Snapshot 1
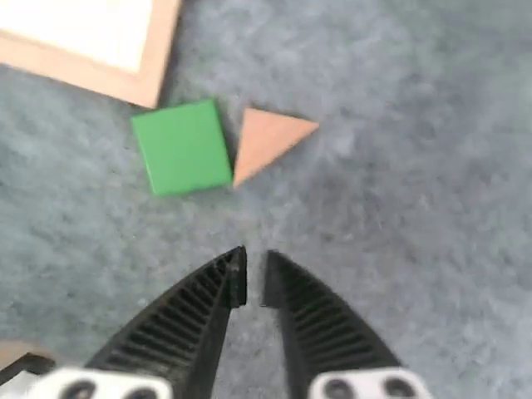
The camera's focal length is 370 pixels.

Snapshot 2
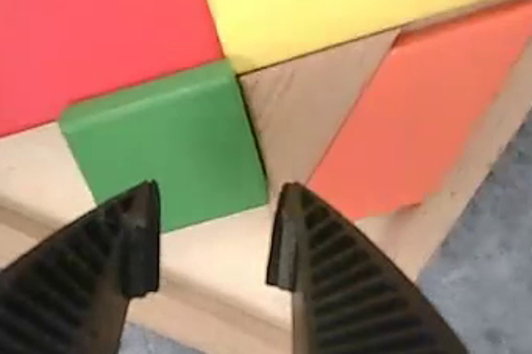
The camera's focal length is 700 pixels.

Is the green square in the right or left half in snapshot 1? left
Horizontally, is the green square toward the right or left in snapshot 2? left
